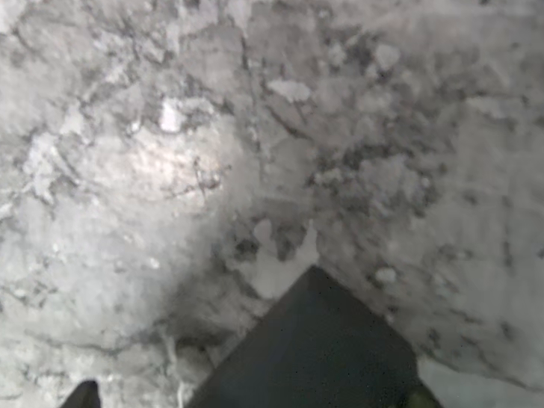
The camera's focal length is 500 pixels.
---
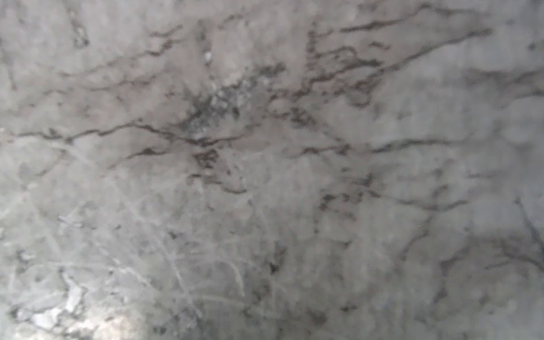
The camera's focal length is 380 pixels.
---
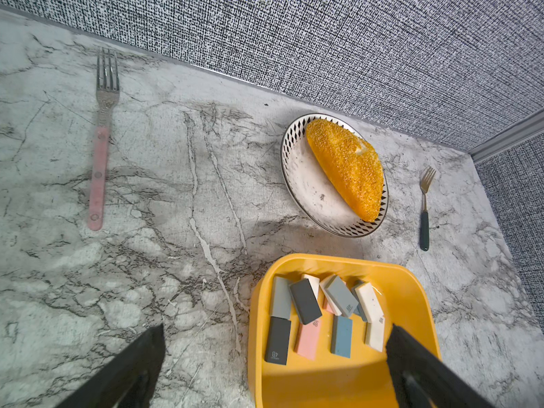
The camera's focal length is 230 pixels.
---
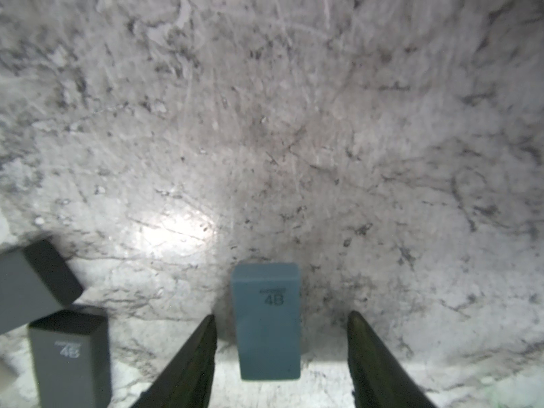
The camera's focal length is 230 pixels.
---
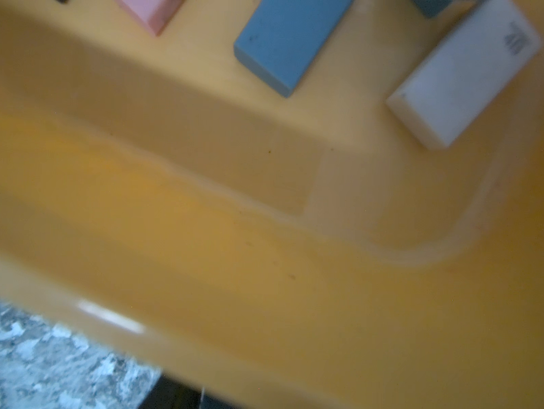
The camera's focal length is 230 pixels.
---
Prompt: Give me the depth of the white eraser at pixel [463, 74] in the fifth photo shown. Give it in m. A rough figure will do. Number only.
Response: 0.08

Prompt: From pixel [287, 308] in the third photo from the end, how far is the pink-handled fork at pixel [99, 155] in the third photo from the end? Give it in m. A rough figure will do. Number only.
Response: 0.27

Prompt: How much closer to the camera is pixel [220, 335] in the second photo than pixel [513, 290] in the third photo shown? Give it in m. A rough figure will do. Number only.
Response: 0.41

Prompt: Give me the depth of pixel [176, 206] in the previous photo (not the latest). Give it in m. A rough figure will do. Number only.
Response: 0.09

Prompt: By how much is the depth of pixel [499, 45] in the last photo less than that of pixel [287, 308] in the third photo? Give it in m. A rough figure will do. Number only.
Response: 0.19

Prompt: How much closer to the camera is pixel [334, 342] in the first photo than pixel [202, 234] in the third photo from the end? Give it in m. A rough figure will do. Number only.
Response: 0.18

